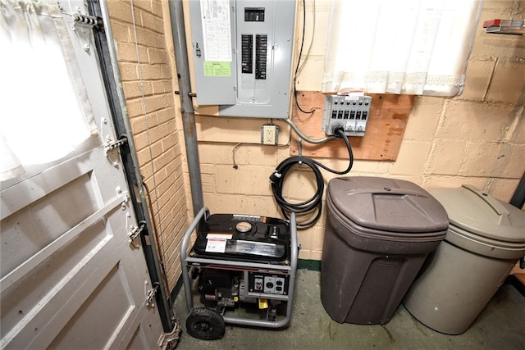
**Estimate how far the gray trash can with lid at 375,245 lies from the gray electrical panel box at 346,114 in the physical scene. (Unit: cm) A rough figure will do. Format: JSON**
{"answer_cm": 71}

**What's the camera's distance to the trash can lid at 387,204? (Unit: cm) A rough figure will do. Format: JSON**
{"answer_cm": 144}

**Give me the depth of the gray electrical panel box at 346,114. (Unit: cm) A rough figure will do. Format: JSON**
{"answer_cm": 157}

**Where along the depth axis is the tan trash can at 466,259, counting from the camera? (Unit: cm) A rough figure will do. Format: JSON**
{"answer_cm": 146}

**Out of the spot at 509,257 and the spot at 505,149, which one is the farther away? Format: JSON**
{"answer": "spot at 505,149"}

